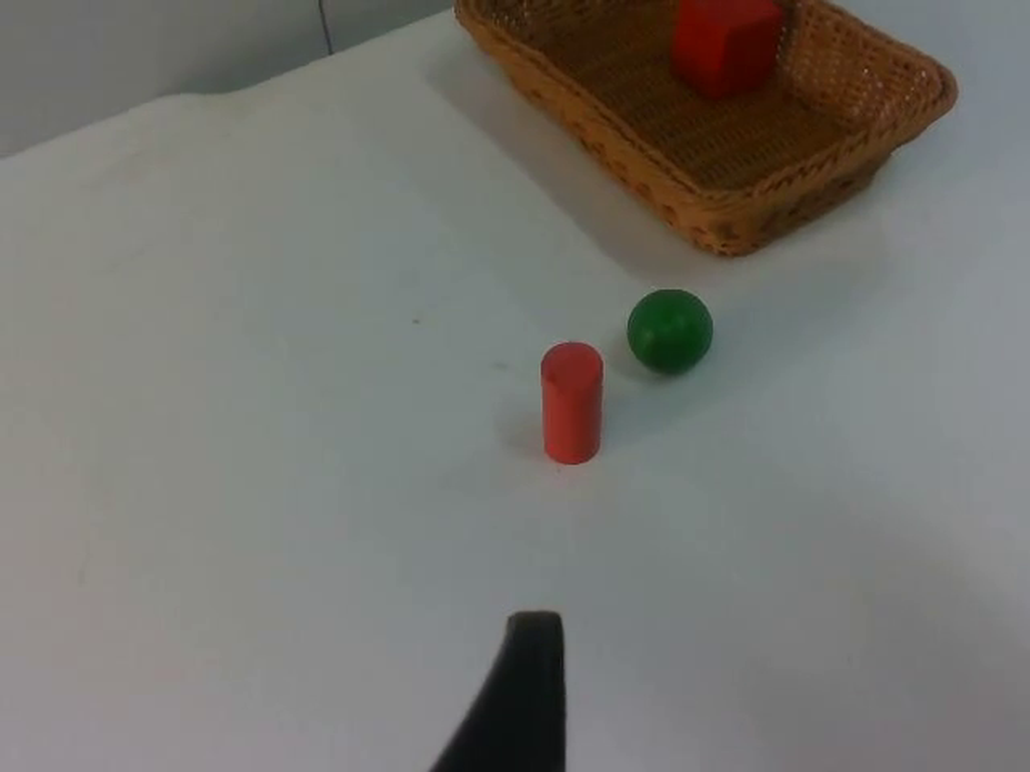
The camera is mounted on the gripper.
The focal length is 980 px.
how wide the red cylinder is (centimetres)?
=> 2.8
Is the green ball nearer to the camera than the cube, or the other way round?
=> green ball
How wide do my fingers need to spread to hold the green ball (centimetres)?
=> 4.3
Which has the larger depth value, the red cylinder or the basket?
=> basket
